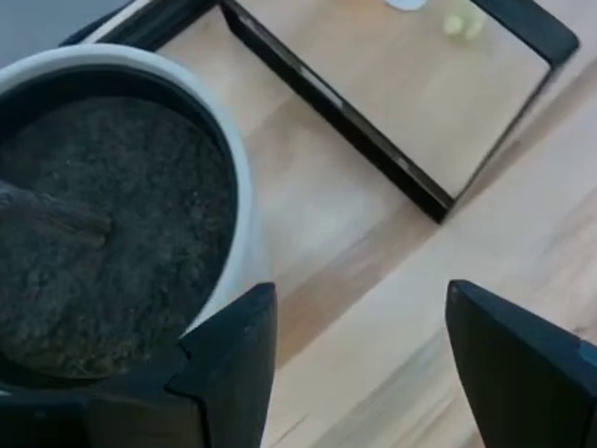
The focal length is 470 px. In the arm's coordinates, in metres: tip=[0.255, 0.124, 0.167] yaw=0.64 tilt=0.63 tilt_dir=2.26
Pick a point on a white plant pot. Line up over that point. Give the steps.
White plant pot: pixel (67, 217)
Where the gripper would land: (348, 337)
Offset right in the image ~ -0.098 m
Offset up in the image ~ 0.034 m
Image right, in the arm's axes = (cos(yaw), sin(yaw)) = (cos(0.64), sin(0.64)) = (0.802, 0.597)
Image up, in the arm's axes = (-sin(yaw), cos(yaw)) = (-0.597, 0.802)
Move = offset right * image right + offset up * image up = -0.098 * (0.802, 0.597) + 0.034 * (-0.597, 0.802) = (-0.099, -0.031) m
New position = tip + move = (0.255, 0.124) + (-0.099, -0.031) = (0.156, 0.093) m
Distance to move = sqrt((-0.099)**2 + (-0.031)**2) = 0.104 m
Lined up before moving (within 0.02 m)? 0.104 >= 0.02, so no
